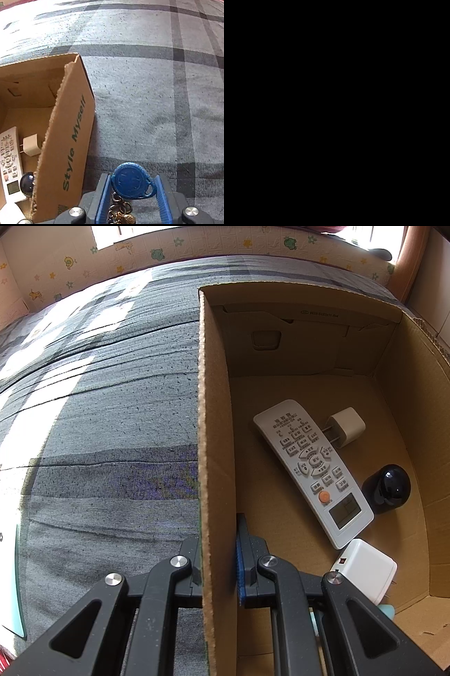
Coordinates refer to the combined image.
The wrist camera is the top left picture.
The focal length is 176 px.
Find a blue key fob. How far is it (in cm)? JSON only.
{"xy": [133, 183], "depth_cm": 11.6}
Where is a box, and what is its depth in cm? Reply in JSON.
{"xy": [69, 135], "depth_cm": 19.3}
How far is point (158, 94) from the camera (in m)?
0.324
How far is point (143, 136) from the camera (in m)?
0.282
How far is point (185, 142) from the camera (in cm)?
27.6
